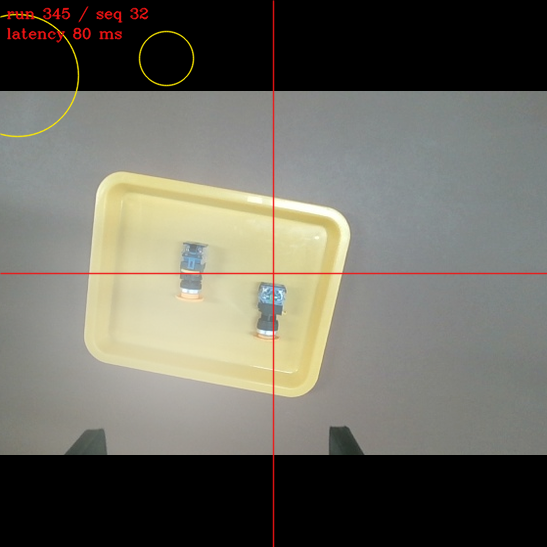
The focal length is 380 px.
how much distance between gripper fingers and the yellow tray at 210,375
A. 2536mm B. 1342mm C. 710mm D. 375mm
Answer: D. 375mm
